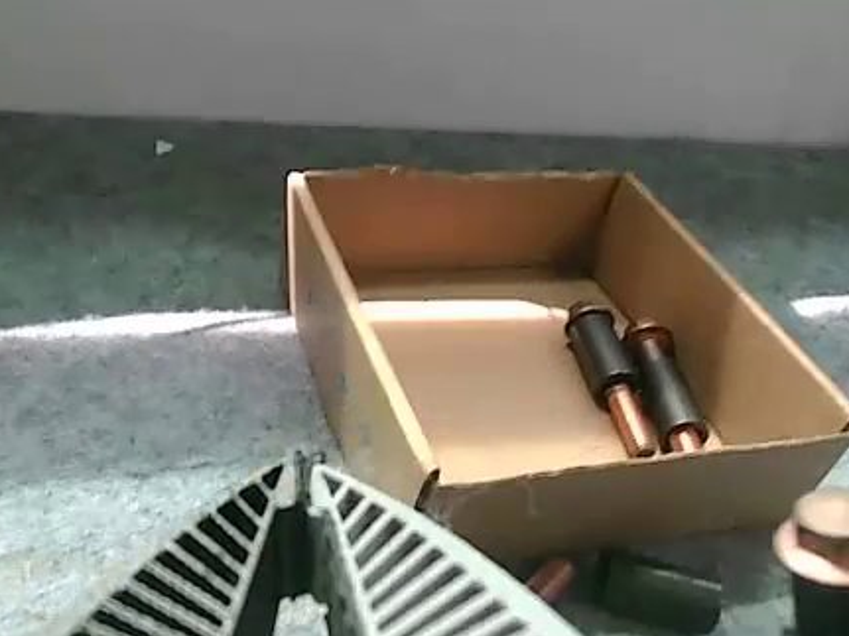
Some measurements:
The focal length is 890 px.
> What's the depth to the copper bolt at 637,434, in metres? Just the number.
0.316
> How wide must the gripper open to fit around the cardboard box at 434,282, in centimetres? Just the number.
17.0
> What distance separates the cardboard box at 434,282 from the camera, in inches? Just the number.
15.1
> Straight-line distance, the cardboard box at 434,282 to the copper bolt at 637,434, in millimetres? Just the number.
111
